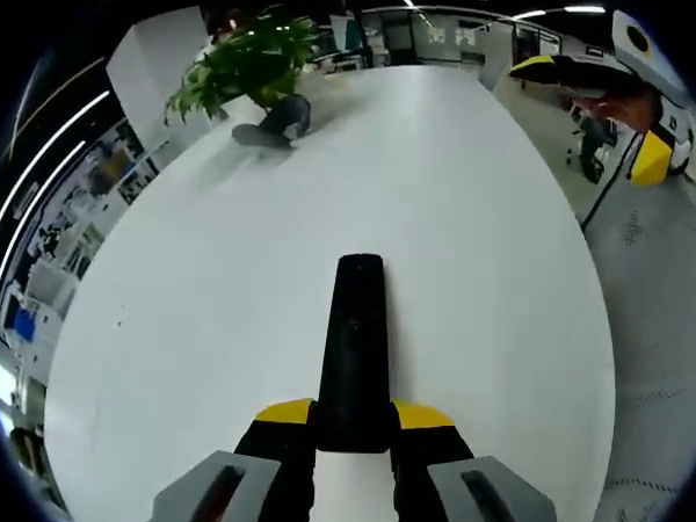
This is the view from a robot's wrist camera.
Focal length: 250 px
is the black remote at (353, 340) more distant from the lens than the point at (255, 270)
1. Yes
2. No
2.
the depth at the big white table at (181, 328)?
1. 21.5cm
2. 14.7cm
1.
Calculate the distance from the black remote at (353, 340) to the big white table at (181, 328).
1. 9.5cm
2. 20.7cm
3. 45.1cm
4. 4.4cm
2.
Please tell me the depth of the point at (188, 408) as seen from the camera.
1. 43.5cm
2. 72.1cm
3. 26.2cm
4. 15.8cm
4.
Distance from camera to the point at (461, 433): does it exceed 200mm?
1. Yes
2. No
2.
